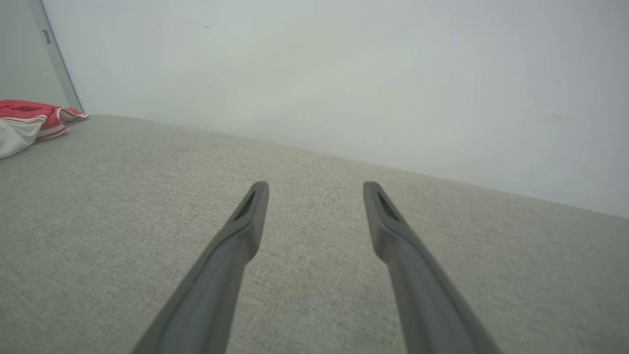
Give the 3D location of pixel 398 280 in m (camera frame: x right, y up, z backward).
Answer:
(0.025, -0.031, -0.070)

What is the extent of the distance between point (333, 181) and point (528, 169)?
367 mm

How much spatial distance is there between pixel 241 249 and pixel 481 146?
459 millimetres

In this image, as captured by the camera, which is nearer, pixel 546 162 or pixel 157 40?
pixel 546 162

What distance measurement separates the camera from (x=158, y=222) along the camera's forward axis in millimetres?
193

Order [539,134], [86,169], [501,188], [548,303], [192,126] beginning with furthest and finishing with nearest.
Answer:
[192,126], [501,188], [539,134], [86,169], [548,303]

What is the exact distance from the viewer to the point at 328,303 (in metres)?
0.142

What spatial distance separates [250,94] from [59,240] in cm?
42.1

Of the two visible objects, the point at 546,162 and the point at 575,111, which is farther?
the point at 546,162

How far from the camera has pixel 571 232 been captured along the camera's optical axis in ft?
0.696

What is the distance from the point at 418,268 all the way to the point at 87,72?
1010 mm

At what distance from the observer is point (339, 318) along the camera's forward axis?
0.134 m

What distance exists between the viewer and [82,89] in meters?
0.738

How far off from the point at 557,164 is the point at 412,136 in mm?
233

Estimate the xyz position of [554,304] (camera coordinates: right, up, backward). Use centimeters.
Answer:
(15.6, -8.4, -14.6)

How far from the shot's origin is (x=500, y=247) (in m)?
0.190

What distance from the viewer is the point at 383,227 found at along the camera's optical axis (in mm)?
80

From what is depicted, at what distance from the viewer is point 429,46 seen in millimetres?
371

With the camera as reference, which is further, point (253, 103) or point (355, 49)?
point (253, 103)

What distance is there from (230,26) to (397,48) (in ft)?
1.075

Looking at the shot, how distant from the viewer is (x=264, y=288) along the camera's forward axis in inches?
5.85

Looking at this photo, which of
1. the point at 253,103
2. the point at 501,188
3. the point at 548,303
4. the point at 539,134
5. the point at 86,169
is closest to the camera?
the point at 548,303

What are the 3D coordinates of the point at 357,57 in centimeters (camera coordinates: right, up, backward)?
(7.6, 20.4, -41.4)
